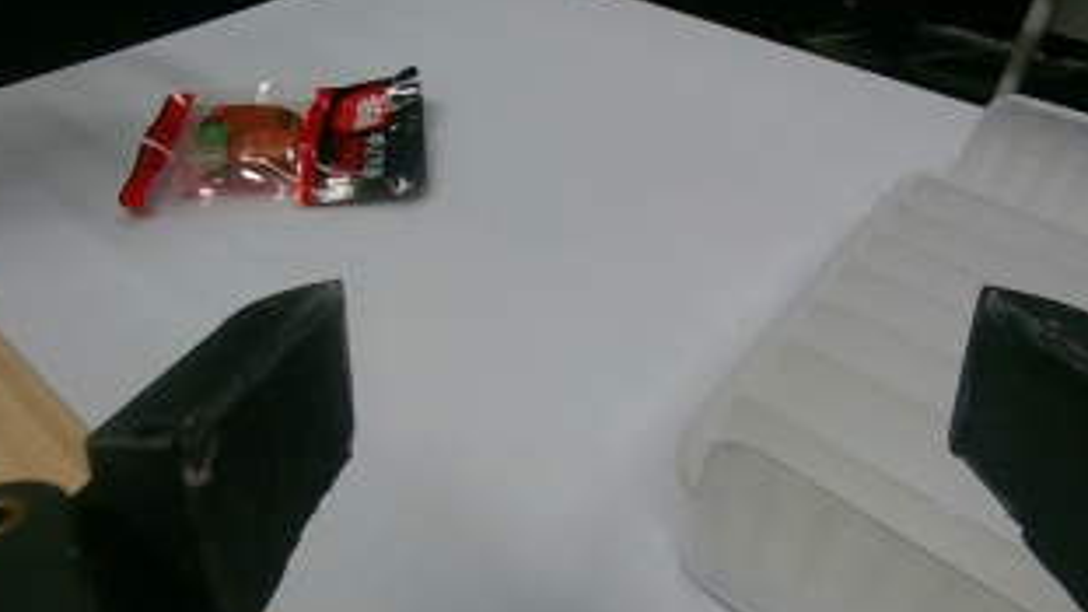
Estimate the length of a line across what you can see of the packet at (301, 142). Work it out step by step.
Physical span ~ 15.4 cm
Edges: (137, 159), (422, 131)
Apparent span = sqrt((422 - 137)**2 + (159 - 131)**2) = 286 px
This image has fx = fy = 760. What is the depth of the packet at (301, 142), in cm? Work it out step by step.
Distance from the camera = focal length * physical span / apparent span = 760 * 15.4 / 286 = 40.9 cm
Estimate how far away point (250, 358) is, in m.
0.073
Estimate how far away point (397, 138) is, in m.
0.436
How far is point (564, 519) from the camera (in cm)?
26.8
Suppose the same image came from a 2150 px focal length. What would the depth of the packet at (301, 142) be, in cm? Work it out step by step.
Distance from the camera = focal length * physical span / apparent span = 2150 * 15.4 / 286 = 115.8 cm
